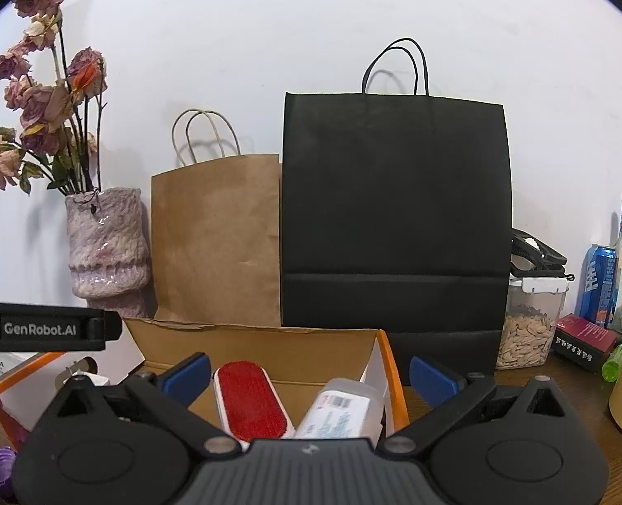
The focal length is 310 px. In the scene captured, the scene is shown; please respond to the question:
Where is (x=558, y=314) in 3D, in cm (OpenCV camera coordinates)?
(32.1, 7.0, 29.4)

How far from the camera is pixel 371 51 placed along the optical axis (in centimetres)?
37.7

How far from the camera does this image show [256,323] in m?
0.358

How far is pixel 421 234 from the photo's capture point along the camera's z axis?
0.299m

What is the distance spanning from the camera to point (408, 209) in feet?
0.981

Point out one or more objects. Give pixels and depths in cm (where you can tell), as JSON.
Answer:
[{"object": "red-faced lint brush", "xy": [251, 401], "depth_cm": 23.6}, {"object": "clear plastic bottle", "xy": [343, 407]}]

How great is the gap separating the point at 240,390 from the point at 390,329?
16.6 cm

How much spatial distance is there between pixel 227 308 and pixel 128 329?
141mm

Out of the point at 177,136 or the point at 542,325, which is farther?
the point at 177,136

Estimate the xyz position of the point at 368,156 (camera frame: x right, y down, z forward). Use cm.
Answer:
(5.9, -10.0, 30.1)

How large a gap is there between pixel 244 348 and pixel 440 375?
0.261 metres

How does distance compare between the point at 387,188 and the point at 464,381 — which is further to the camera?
the point at 387,188

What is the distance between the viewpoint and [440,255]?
0.297 meters

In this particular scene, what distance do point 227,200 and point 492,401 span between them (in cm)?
34.9

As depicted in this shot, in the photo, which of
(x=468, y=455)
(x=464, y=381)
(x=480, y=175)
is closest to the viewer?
(x=468, y=455)

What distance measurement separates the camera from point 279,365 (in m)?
0.318

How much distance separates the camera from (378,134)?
0.979ft

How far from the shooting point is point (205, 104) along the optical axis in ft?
1.361
